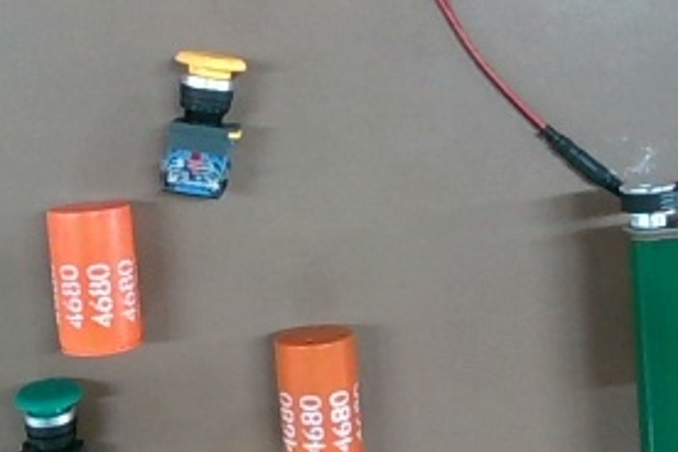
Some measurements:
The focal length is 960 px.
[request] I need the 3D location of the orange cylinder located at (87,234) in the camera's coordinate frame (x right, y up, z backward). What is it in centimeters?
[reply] (-11.2, -1.5, -51.4)
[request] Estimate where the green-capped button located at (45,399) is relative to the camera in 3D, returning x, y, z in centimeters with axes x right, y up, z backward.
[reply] (-14.2, -10.9, -54.0)
